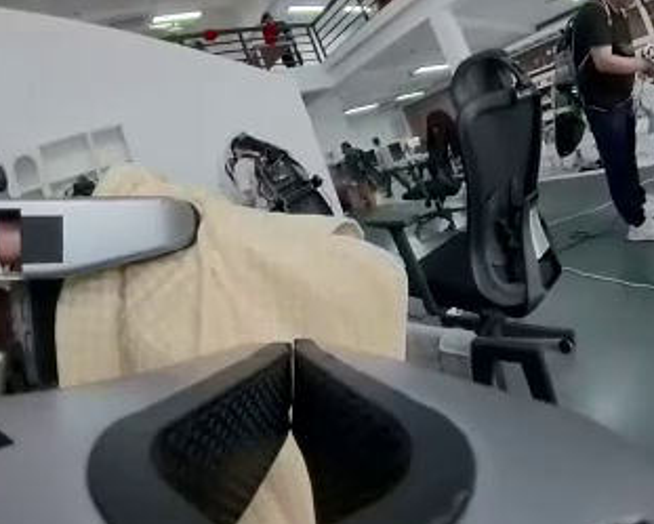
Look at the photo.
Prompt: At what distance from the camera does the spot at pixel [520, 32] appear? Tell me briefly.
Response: Maybe 4.09 meters.

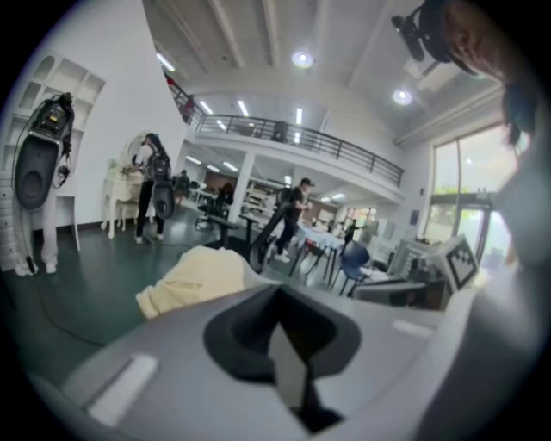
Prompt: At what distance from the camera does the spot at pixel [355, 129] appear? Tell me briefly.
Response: Maybe 3.48 meters.

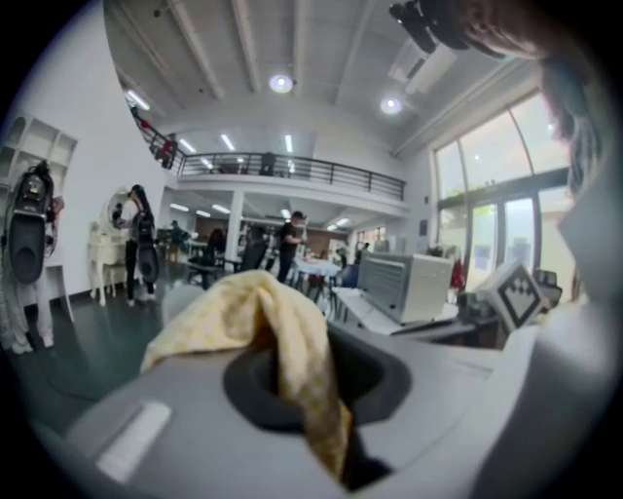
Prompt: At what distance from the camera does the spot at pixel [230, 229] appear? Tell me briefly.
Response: Maybe 3.63 meters.

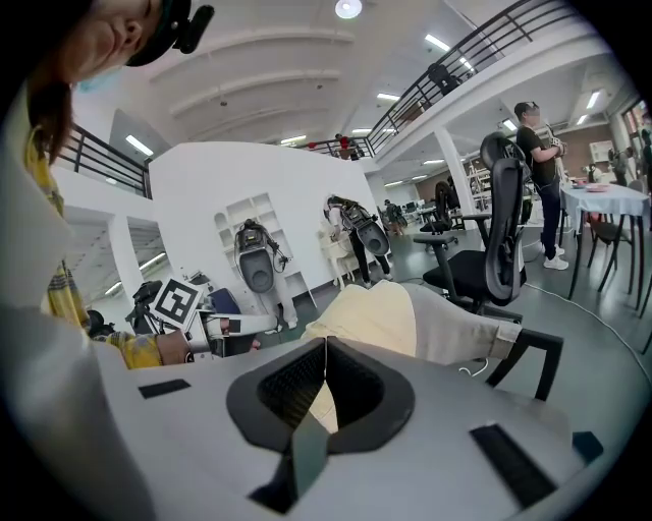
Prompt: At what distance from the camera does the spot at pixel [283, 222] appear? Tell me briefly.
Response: Maybe 2.33 meters.

